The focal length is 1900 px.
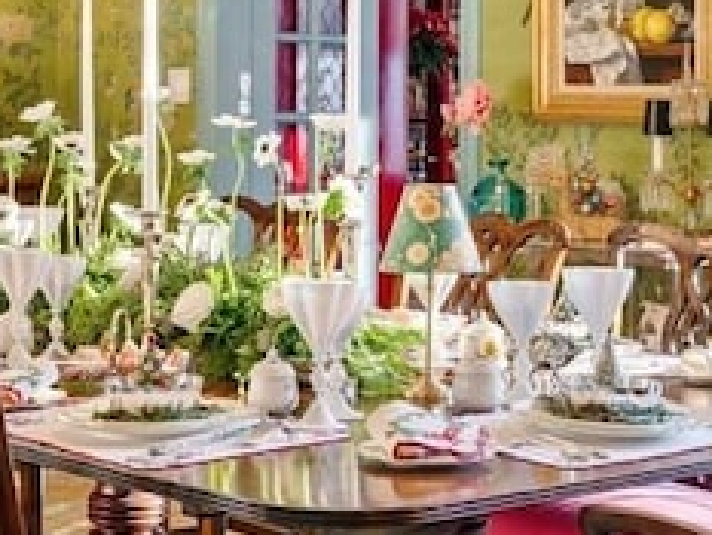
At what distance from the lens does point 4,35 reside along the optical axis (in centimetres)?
690

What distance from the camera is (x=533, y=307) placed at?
8.82 feet

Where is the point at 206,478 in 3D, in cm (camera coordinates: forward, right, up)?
(219, -17, -24)

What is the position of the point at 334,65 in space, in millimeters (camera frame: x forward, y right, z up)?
(6700, -76, 712)

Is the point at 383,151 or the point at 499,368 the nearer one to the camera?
the point at 499,368

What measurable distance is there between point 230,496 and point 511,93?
338cm

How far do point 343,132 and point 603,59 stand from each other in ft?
6.97

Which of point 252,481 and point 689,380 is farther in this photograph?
point 689,380

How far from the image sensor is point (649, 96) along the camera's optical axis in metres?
4.91

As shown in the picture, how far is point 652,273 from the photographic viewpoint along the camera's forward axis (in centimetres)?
496

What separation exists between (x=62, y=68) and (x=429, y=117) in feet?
5.88

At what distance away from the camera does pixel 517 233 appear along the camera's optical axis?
379 centimetres

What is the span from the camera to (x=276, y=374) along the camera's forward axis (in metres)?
2.62

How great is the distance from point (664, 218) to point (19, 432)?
269cm

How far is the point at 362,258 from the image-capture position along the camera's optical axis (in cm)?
315

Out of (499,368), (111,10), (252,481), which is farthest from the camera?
(111,10)

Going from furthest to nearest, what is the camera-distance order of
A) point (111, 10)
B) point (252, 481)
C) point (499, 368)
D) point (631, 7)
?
1. point (111, 10)
2. point (631, 7)
3. point (499, 368)
4. point (252, 481)

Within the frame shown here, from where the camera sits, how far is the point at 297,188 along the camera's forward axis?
13.1ft

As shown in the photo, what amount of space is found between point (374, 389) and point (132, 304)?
17.8 inches

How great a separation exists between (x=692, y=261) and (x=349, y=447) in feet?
4.38

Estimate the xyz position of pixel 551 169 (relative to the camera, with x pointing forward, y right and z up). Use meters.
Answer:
(5.11, 0.52, 0.26)

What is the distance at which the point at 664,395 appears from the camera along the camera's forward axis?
2785mm

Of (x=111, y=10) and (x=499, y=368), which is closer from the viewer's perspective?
(x=499, y=368)
